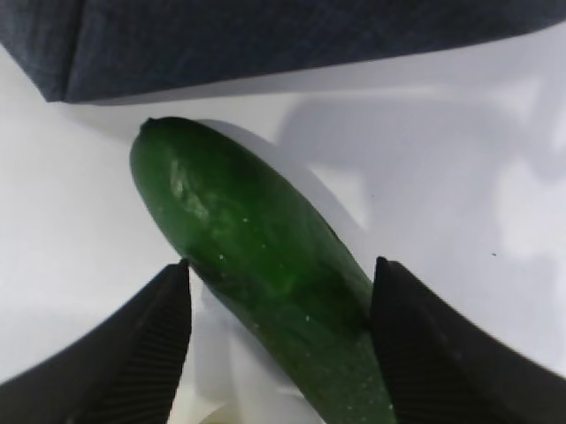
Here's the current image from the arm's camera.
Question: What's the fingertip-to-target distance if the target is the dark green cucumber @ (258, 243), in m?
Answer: 0.017 m.

